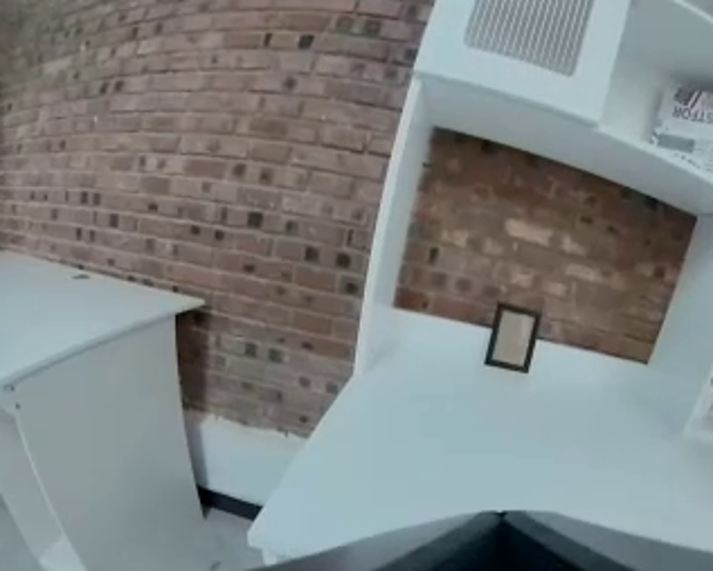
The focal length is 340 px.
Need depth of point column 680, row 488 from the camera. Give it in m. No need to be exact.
Estimated at 0.28 m.
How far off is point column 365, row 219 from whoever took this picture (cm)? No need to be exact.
Close to 85 cm.
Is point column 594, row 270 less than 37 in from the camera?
Yep.
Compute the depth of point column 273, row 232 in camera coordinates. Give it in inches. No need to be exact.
36 in or so.
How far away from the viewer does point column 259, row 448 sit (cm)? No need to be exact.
About 101 cm from the camera.
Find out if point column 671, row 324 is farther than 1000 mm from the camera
Nope.
